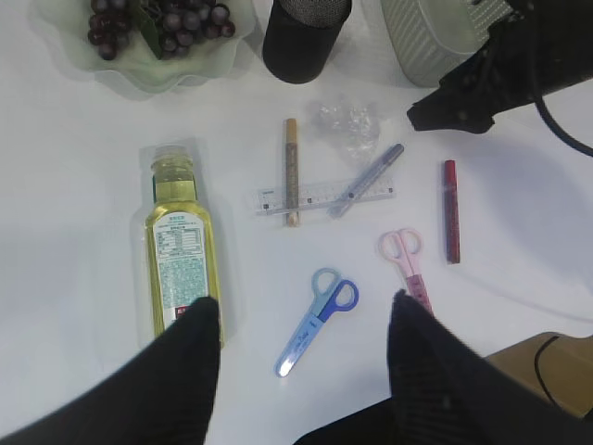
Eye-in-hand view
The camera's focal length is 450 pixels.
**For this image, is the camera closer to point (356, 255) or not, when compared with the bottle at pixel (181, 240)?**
No.

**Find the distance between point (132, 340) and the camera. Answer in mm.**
434

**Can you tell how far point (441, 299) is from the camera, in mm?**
517

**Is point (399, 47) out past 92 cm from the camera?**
No.

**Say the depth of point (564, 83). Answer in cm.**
33.3

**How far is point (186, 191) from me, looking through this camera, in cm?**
44.1

